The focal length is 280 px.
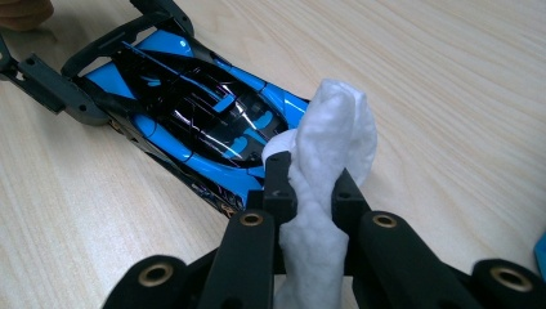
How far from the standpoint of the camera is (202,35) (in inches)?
8.06

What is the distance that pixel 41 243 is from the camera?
0.122 metres

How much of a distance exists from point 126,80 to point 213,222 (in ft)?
0.272

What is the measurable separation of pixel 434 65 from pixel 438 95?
0.031 metres

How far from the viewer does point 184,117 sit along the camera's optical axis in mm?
131

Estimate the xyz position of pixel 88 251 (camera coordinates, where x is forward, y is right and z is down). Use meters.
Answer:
(0.120, -0.080, 0.042)

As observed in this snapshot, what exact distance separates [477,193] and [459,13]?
6.69 inches

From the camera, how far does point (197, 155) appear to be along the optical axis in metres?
0.124

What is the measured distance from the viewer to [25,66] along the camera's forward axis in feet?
0.410

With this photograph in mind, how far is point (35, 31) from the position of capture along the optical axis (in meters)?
0.203

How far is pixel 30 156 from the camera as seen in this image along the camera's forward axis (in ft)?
0.477

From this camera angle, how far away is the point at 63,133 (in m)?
0.154

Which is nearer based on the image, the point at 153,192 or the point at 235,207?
the point at 235,207

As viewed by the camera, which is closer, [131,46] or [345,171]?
[345,171]

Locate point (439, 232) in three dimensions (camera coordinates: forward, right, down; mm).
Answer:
(127, 77, 35)

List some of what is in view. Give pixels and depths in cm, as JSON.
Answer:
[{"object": "bunched white wipe", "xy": [334, 155], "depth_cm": 8.8}]

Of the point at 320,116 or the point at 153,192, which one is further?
the point at 153,192
